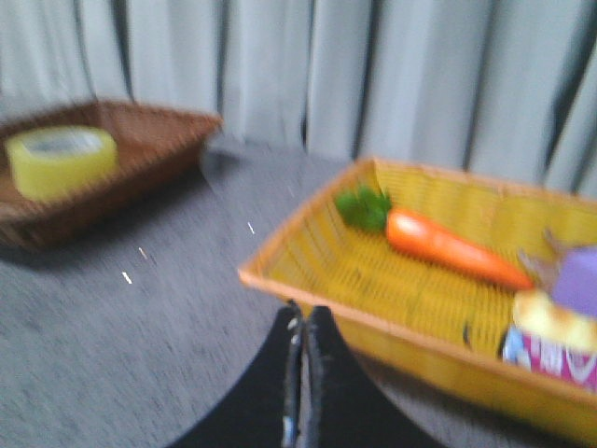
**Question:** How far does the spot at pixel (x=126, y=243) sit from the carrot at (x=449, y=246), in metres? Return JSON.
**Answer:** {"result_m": 0.32}

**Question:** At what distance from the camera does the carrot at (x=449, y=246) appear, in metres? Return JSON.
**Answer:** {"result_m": 0.43}

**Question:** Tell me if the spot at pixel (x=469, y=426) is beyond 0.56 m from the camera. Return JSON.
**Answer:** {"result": false}

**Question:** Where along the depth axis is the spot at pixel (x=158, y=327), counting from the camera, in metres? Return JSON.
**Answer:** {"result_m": 0.36}

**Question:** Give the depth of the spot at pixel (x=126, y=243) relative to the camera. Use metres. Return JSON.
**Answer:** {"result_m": 0.46}

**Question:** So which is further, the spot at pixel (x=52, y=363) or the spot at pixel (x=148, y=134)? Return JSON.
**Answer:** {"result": "spot at pixel (x=148, y=134)"}

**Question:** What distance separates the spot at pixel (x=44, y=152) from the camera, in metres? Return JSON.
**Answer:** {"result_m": 0.52}

